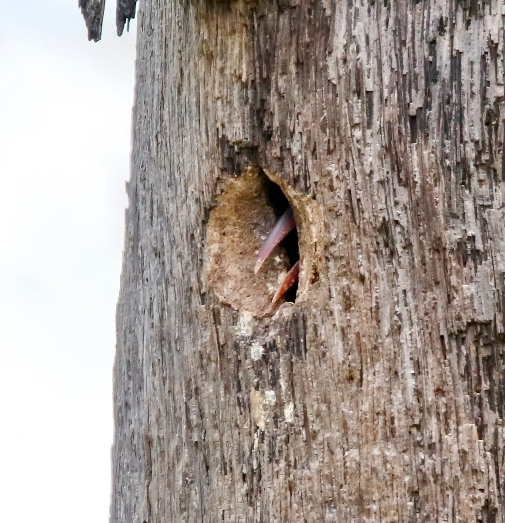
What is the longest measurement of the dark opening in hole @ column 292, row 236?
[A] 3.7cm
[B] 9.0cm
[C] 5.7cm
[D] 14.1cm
[B] 9.0cm
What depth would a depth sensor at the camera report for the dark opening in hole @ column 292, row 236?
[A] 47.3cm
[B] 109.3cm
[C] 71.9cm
[C] 71.9cm
